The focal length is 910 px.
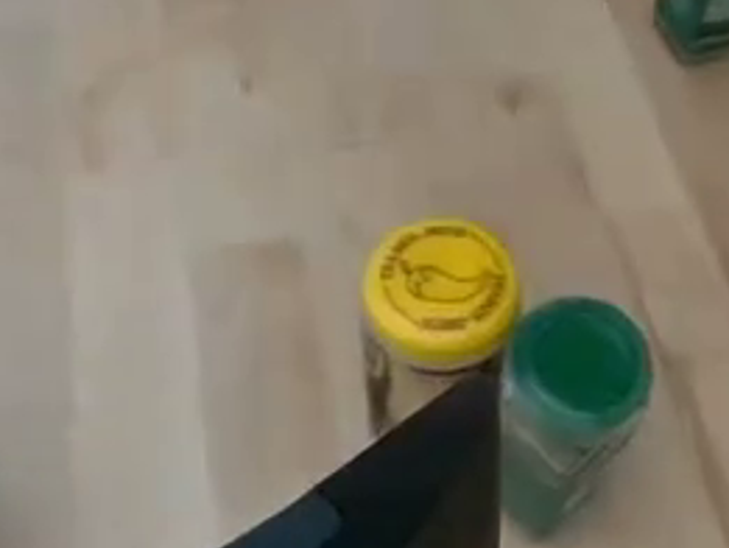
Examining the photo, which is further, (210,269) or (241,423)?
(210,269)

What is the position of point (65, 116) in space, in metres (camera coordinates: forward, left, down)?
(0.457, 0.134, -0.073)

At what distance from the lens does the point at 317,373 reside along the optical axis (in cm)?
38.3

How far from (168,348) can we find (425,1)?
0.770 feet

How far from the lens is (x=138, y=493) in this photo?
361 mm

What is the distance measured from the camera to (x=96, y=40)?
482mm

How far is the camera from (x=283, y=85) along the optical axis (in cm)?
46.6

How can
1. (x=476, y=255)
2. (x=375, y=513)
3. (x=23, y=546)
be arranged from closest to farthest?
1. (x=375, y=513)
2. (x=476, y=255)
3. (x=23, y=546)

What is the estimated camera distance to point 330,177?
43.6 centimetres

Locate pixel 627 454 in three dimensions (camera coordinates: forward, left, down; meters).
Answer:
(0.359, -0.107, 0.074)

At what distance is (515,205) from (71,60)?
0.226 metres

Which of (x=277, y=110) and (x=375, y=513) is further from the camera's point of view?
(x=277, y=110)

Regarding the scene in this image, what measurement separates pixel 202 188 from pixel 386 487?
36.9 cm

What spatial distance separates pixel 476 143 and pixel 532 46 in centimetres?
7.6

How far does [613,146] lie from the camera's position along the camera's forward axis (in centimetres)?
44.3

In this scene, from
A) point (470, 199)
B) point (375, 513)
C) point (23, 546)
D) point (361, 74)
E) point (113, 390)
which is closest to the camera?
point (375, 513)

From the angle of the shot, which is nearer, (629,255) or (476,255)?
(476,255)

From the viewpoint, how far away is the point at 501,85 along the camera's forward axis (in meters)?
0.465

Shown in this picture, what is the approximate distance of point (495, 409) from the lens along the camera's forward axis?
0.099m

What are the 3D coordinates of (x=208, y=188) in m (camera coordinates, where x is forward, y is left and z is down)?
(0.433, 0.067, -0.039)

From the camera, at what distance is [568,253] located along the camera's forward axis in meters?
0.410

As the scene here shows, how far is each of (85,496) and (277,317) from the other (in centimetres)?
9.8

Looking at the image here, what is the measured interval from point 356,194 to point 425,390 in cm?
15.3
